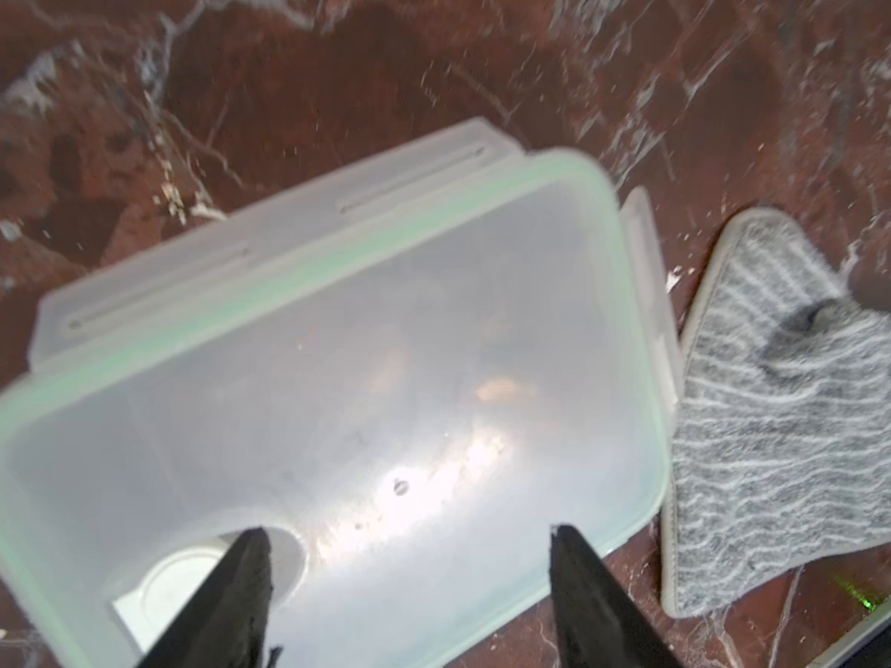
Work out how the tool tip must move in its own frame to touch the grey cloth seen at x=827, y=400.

Right by 24.1 centimetres, down by 10.8 centimetres, forward by 16.6 centimetres

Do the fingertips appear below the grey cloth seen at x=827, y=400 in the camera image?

Yes

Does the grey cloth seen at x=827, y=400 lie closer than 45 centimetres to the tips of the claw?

Yes

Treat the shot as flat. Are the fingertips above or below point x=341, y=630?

Above

